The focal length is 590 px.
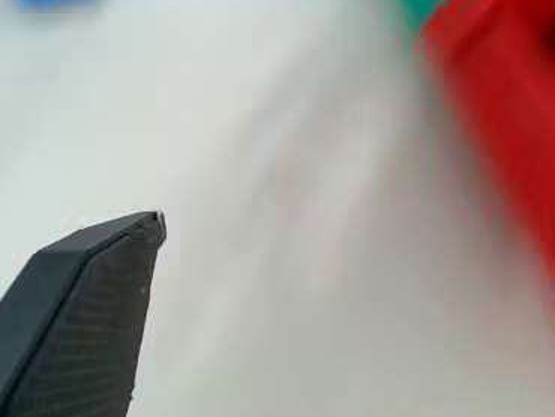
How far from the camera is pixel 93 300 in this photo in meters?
0.077

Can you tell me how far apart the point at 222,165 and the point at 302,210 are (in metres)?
0.032

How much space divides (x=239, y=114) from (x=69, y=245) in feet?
0.434

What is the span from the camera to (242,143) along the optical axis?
20.1 centimetres

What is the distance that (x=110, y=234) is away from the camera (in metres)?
0.084

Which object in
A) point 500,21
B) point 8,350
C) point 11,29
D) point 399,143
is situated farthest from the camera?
point 11,29

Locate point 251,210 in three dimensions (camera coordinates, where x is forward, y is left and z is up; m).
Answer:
(0.188, 0.008, 0.000)

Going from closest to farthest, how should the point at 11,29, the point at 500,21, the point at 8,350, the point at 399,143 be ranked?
the point at 8,350, the point at 500,21, the point at 399,143, the point at 11,29

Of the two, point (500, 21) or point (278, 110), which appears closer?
point (500, 21)

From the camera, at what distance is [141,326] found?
0.311 feet

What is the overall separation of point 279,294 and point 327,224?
27 mm

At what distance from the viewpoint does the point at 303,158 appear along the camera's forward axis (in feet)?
0.642

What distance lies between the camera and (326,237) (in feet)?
0.593

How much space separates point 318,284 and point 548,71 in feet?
0.284

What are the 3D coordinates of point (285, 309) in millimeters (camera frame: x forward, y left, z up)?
(171, -3, -29)

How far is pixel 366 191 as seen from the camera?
18.7 centimetres

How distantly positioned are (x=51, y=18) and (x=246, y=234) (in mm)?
127

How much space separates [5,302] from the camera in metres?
0.071

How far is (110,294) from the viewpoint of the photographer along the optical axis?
8.1 cm

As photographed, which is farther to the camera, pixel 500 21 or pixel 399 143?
pixel 399 143

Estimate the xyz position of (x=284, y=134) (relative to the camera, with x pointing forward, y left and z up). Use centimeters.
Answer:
(20.1, -0.3, 2.5)

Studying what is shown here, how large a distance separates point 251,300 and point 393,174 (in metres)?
0.060
